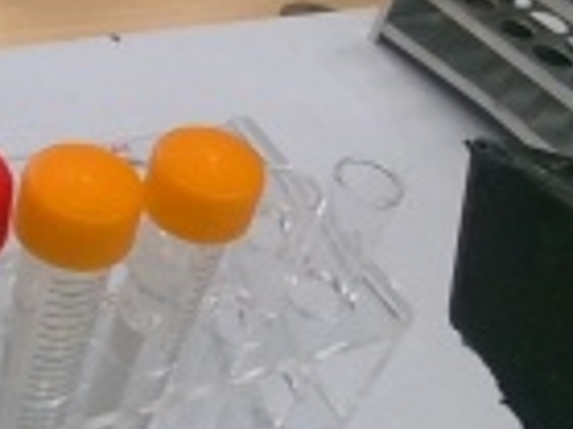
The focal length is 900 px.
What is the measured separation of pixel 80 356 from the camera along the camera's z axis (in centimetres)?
16.6

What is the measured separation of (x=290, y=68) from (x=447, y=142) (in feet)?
0.259

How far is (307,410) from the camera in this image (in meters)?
0.282

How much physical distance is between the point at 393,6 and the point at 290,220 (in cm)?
25.9

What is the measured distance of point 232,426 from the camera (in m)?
0.229

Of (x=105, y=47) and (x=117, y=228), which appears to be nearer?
(x=117, y=228)

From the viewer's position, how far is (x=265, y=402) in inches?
9.24

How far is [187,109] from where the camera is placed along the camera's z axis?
38.2cm

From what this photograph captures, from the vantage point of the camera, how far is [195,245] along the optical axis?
0.519ft

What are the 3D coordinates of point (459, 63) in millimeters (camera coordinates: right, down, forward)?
(78, -71, 441)

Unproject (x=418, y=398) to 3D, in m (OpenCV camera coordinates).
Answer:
(0.040, 0.059, 0.302)

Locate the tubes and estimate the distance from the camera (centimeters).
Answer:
[80,208], 14.0 centimeters

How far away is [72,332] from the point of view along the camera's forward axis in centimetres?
15.8

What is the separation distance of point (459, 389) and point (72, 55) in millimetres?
210

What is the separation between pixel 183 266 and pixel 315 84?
0.276m

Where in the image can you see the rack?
[228, 418]

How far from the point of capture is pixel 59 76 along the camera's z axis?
372mm
